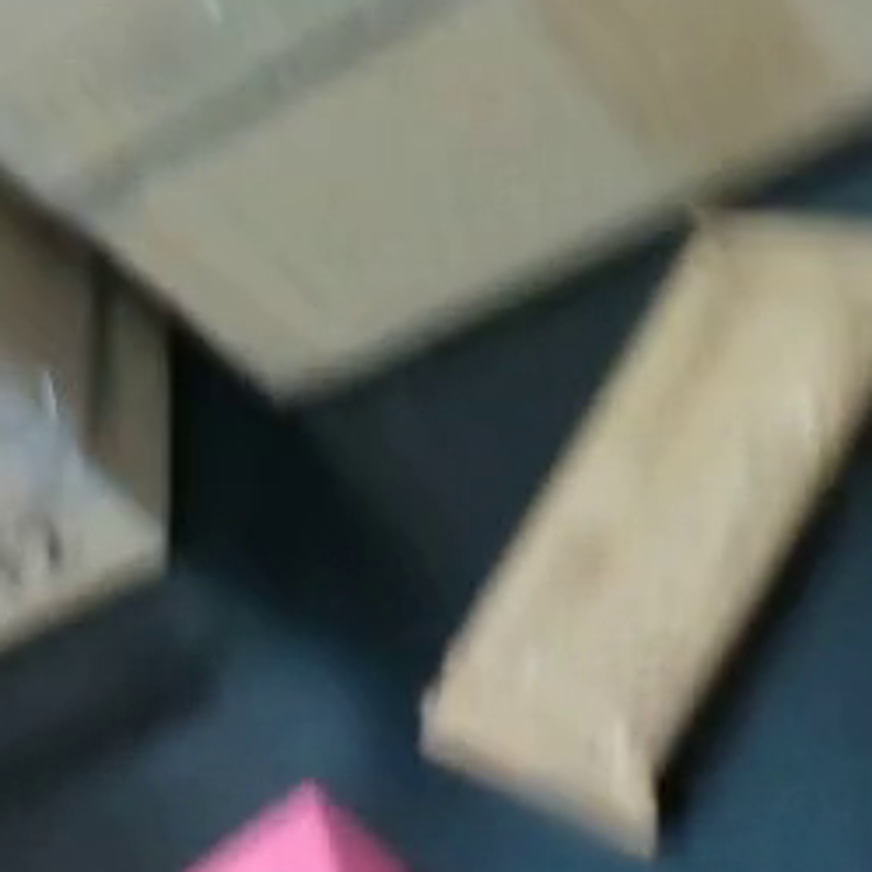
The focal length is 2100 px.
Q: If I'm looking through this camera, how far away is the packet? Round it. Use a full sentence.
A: In camera coordinates, the packet has a depth of 43 cm.
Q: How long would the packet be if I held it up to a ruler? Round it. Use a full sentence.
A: At its longest, the packet measures roughly 14 cm.
